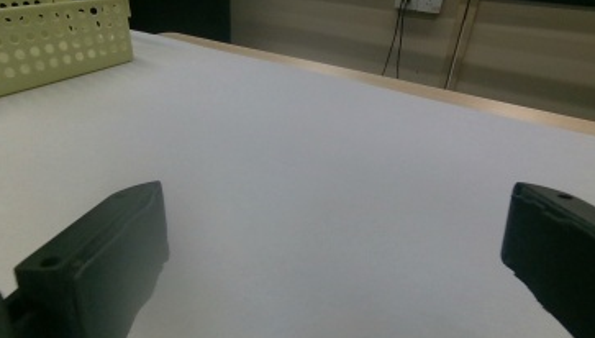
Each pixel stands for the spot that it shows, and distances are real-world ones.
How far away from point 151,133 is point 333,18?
133.8cm

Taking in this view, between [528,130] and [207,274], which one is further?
[528,130]

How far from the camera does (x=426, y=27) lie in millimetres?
1355

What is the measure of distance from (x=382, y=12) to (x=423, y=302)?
141.8cm

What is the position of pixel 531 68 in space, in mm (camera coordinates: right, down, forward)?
(851, -366, 1276)

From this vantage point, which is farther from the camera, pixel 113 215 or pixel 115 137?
pixel 115 137

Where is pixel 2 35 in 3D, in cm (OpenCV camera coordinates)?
(-29.2, -13.3, 35.4)

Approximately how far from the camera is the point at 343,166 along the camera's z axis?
11.12 inches

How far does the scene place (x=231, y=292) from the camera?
0.18 meters

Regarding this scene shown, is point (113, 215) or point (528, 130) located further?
point (528, 130)

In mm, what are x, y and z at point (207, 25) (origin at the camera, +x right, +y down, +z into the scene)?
(-334, -533, 1323)

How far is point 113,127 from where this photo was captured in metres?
0.33

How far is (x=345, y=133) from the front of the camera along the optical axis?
331mm

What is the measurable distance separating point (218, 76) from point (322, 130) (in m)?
0.18

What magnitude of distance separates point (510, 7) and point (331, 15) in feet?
2.15

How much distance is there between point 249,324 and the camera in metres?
0.17

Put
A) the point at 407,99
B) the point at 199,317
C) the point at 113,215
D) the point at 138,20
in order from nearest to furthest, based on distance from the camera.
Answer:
the point at 113,215 < the point at 199,317 < the point at 407,99 < the point at 138,20

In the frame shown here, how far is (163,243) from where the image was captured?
0.09 m

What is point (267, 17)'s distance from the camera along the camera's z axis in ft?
5.29

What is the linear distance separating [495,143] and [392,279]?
8.07 inches

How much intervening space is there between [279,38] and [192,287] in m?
1.60

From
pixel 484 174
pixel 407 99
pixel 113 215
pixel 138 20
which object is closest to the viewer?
pixel 113 215

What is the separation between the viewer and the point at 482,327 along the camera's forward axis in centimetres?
17.0
